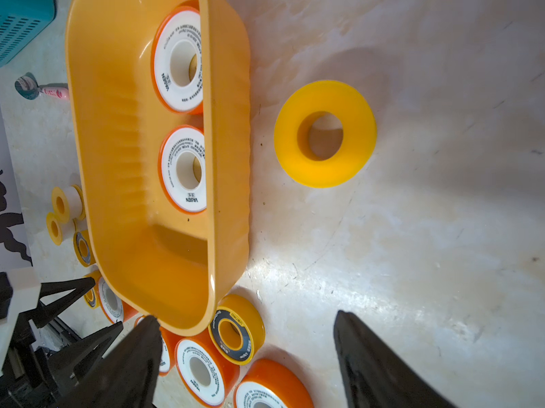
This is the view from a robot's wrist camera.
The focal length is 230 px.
**Check if the point at (377, 105) is closer to camera than the point at (9, 275).**
yes

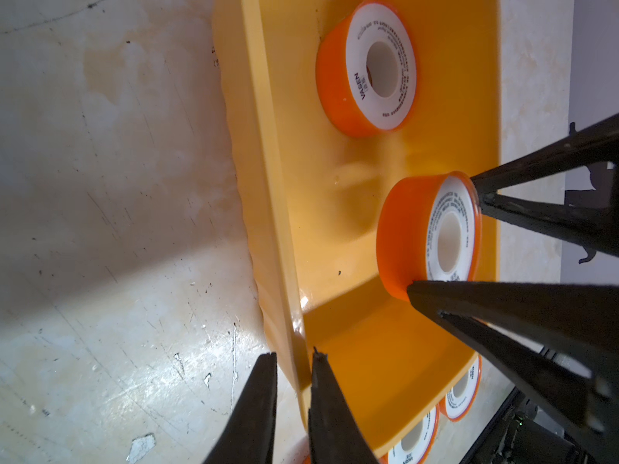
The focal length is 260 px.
**Check if the point at (334, 386) is closer to camera than the point at (323, 260).**
yes

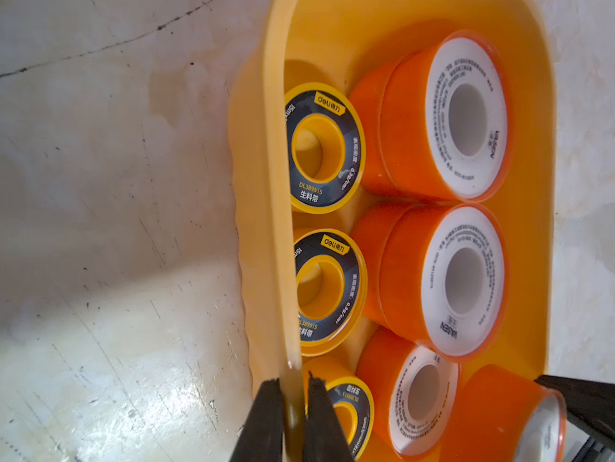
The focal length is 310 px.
**Check if the point at (585, 61) is closer to camera than the point at (50, 97).**
no

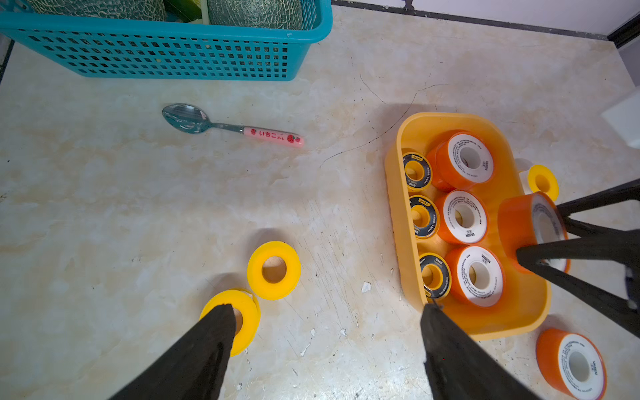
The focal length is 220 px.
**Check if the point at (432, 321) is closer to camera than the point at (62, 67).**
yes

